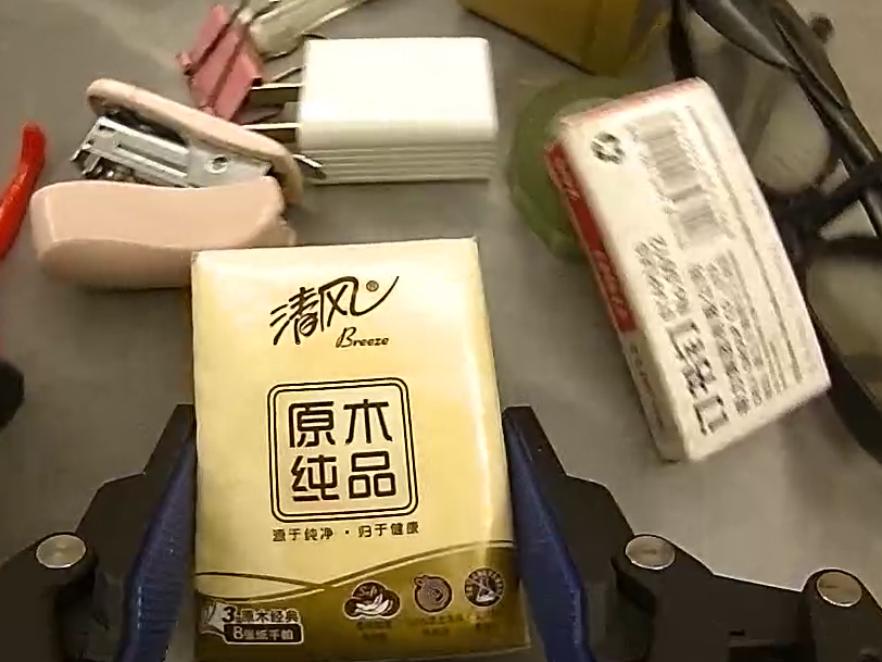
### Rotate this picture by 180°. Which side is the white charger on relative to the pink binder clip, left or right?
Left.

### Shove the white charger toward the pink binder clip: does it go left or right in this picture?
Left.

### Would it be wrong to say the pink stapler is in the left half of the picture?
No.

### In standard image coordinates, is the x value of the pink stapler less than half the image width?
Yes.

